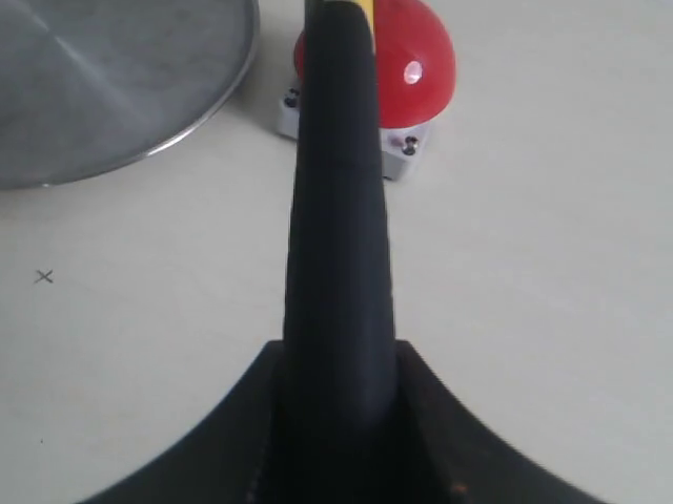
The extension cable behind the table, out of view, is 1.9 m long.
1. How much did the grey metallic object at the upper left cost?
I can't tell from the photo.
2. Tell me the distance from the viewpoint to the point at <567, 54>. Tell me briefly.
Looks like 0.376 m.
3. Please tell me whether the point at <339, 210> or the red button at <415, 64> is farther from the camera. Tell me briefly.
I think the red button.
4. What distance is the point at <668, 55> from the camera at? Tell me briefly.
Close to 0.387 m.
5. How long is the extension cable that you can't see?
The extension cable is 1.9 m long.
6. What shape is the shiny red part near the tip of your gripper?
It is a rounded dome.
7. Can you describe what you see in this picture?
A dark gripper extends over a pale surface toward a red dome on a light-coloured base, with part of a round grey metallic object at the upper left and a small x mark on the surface.
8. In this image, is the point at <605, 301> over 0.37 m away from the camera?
nope
